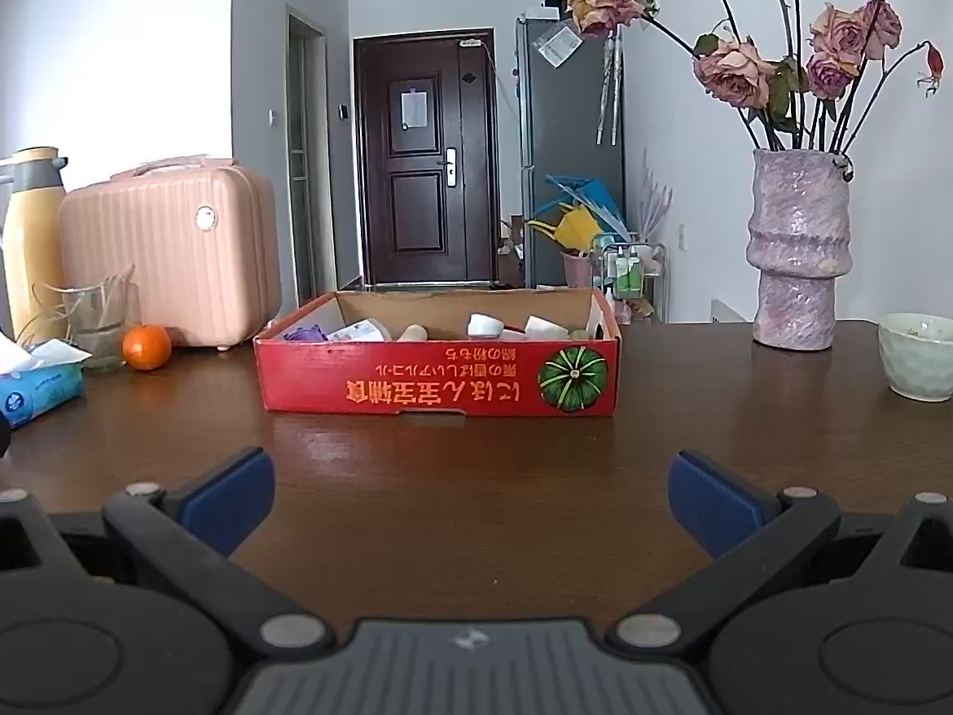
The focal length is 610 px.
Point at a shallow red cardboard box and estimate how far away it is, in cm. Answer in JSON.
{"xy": [440, 379], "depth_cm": 52.2}
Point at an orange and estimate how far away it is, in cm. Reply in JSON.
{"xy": [147, 346], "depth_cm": 65.9}
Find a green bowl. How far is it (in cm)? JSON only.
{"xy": [926, 356], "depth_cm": 45.6}
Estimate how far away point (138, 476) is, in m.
0.413
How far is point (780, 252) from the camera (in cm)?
64.6
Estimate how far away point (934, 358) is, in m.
0.451
